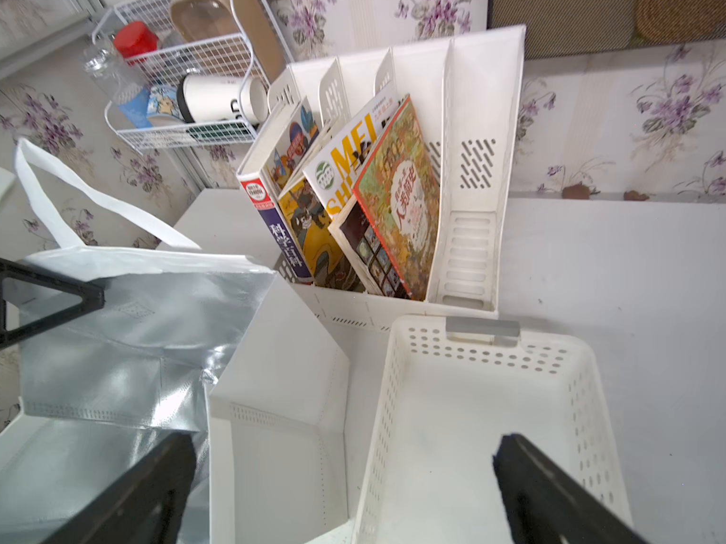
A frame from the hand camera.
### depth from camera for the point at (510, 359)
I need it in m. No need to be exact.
Roughly 0.41 metres

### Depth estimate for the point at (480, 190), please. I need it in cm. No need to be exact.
Roughly 56 centimetres

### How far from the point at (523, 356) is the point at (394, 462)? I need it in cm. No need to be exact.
Roughly 19 centimetres

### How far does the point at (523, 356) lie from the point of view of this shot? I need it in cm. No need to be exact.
Roughly 40 centimetres

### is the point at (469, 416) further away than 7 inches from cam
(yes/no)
Yes

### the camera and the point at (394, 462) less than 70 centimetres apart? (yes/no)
Yes

